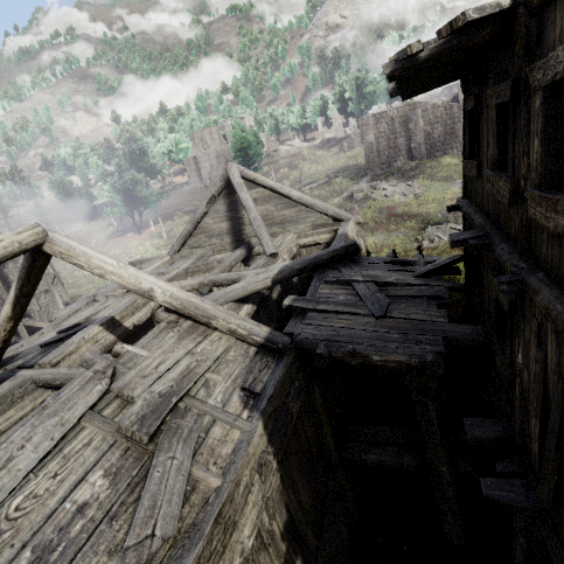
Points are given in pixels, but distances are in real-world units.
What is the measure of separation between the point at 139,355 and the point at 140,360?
112 millimetres

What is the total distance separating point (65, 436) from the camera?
14.4 feet

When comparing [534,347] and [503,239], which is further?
[503,239]

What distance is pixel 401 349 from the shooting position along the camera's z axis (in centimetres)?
651

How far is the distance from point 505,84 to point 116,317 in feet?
35.5

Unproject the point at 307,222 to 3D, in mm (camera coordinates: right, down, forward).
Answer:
(1047, -2421, 15297)

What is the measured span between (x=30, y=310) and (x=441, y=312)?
86.5ft

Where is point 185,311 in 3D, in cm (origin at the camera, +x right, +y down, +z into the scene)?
(-177, 54, 682)

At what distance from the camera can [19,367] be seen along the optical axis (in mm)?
9623

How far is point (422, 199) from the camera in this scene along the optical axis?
30.4 m

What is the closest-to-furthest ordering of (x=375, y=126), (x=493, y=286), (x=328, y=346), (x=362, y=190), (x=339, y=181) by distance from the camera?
(x=493, y=286) < (x=328, y=346) < (x=362, y=190) < (x=375, y=126) < (x=339, y=181)

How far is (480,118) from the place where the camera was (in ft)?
21.4

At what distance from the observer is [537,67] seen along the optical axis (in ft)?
11.2

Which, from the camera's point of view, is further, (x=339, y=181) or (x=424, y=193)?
(x=339, y=181)

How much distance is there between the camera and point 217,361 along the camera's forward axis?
6194 mm

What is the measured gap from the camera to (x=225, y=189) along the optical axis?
15825mm

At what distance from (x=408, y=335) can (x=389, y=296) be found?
64.1 inches

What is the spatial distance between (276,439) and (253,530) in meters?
1.25

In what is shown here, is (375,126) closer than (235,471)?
No

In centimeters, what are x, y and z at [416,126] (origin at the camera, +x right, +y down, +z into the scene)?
(1407, -1625, 3947)

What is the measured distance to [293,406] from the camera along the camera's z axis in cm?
608

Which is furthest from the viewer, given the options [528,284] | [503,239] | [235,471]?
[503,239]

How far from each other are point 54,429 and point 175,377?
1582 millimetres
